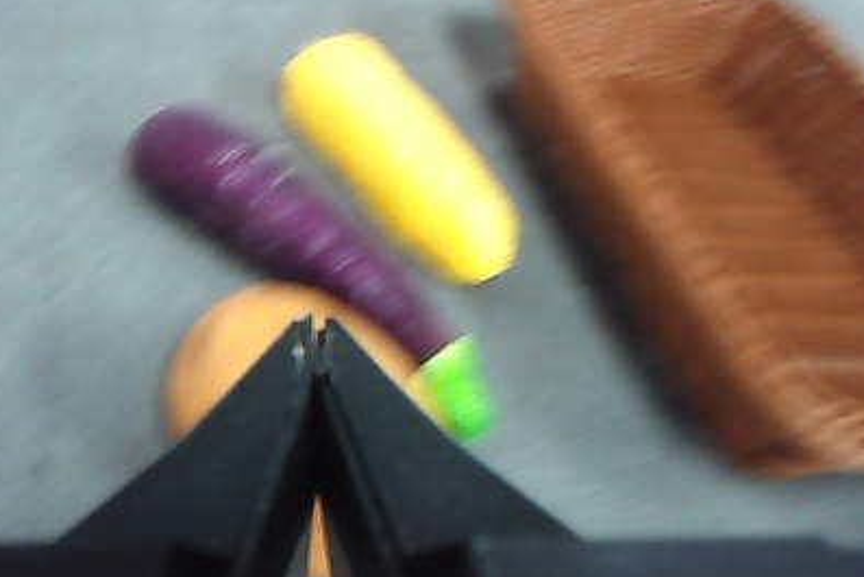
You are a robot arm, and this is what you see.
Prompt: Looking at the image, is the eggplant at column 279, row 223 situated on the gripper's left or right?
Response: left

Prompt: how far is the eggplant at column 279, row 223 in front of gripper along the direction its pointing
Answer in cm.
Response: 20.4 cm

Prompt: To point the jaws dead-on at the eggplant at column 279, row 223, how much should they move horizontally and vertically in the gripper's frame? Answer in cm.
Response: 1.3 cm to the left; 7.5 cm down

